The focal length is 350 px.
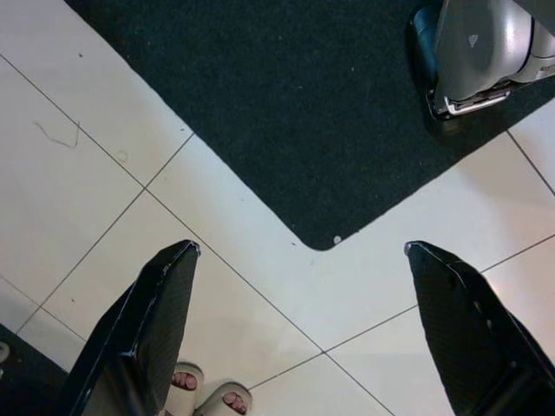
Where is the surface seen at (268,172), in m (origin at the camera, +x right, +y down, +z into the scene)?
(-0.024, -0.074, 0.721)

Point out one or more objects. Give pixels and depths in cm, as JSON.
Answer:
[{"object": "floor", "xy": [78, 173], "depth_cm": 82.0}]

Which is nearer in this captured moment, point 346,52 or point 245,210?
point 346,52

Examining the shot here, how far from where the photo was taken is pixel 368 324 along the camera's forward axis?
0.795m

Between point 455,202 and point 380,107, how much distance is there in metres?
0.226

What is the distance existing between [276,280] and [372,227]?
0.245 meters

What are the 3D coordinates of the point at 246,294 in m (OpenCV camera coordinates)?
(-0.078, 0.200, 0.824)

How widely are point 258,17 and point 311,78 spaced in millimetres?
133

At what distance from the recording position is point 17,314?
106.5 centimetres

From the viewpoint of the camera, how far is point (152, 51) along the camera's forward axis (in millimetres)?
659

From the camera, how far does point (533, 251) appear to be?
66.6 cm

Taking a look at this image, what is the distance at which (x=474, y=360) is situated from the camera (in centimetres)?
7.6

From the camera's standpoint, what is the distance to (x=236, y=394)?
2.981 feet

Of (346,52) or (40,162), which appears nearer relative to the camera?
(346,52)

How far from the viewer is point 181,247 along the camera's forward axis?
102 mm

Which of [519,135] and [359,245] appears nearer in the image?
[519,135]

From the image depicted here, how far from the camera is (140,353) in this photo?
2.71 inches

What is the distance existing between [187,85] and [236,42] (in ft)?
0.420
